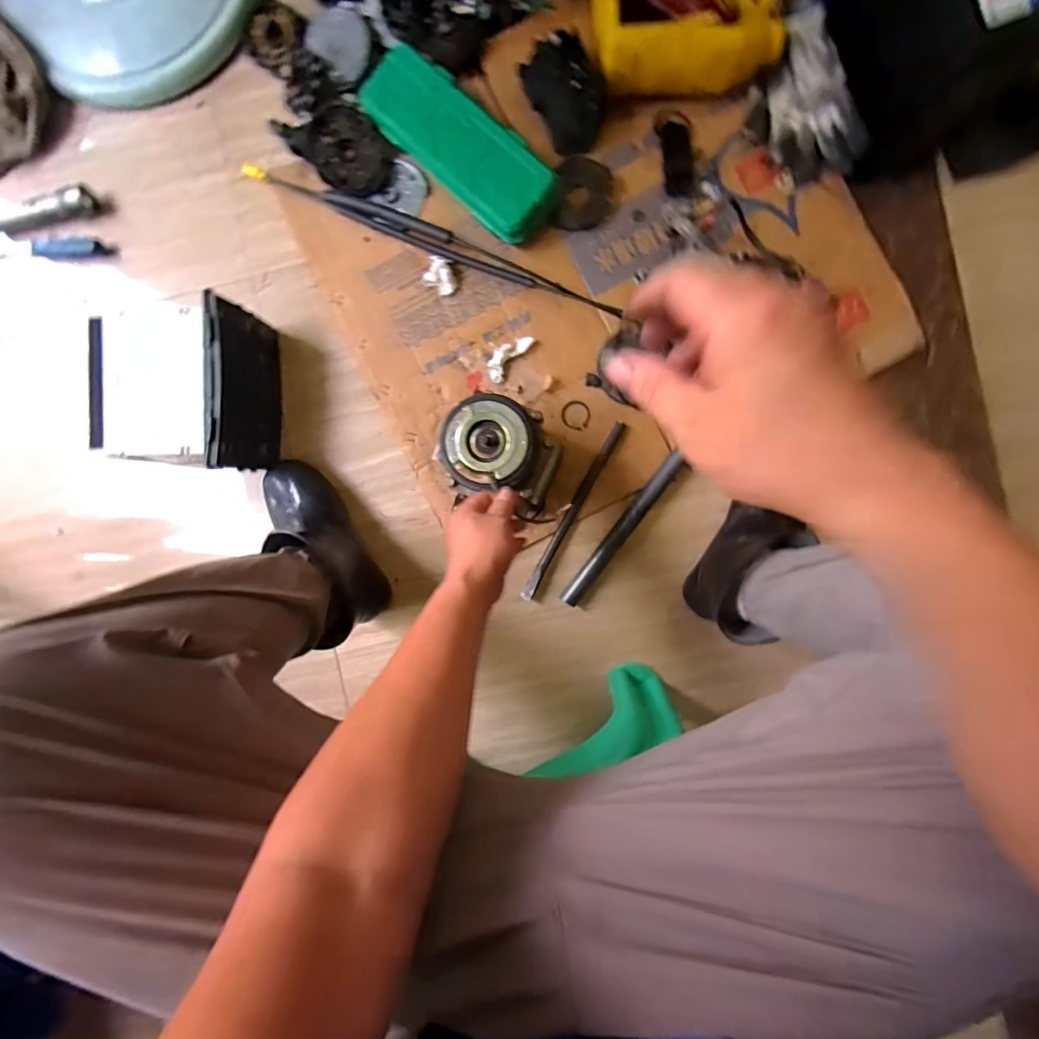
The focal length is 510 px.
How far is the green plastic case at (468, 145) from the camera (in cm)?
65.4
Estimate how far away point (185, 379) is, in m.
0.601
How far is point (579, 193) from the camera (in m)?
0.660
